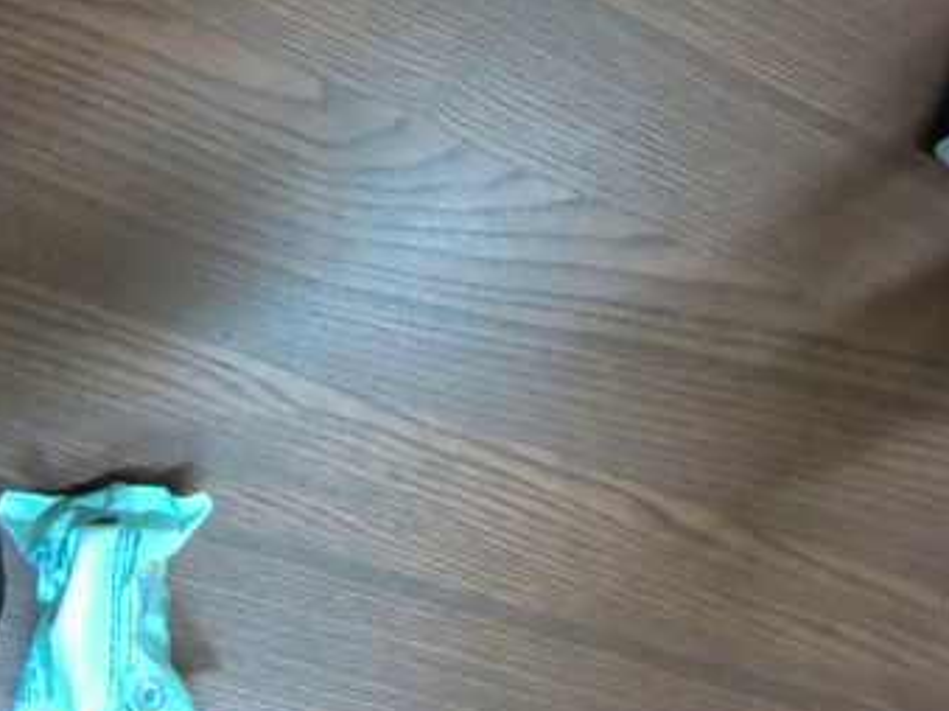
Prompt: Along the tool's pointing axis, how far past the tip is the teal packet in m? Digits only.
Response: 0.183

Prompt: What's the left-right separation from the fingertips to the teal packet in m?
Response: left 0.138

